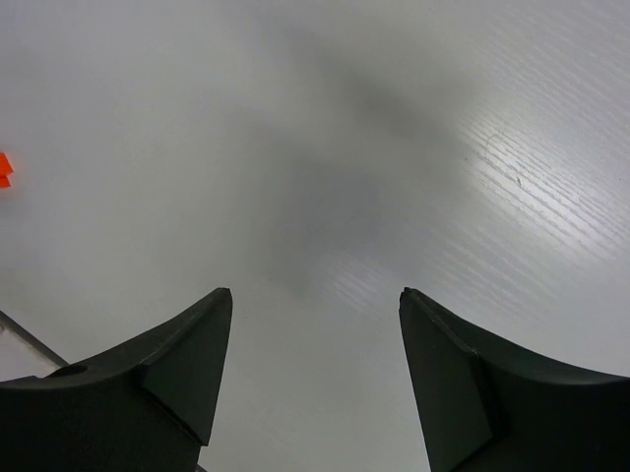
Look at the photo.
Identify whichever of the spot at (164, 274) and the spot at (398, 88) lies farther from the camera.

Of the spot at (164, 274) and the spot at (398, 88), the more distant from the viewpoint is the spot at (164, 274).

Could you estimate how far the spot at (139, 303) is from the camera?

The spot at (139, 303) lies at roughly 306 mm from the camera.

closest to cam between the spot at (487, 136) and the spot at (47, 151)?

Weighing the spot at (487, 136) against the spot at (47, 151) for camera distance, the nearer is the spot at (487, 136).

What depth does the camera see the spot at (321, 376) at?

The camera is separated from the spot at (321, 376) by 278 mm.

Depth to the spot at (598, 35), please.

Along the camera's viewing axis, the spot at (598, 35) is 182 mm out.

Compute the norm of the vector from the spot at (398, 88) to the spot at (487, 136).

Measured point to point, the spot at (398, 88) and the spot at (487, 136) are 55 mm apart.

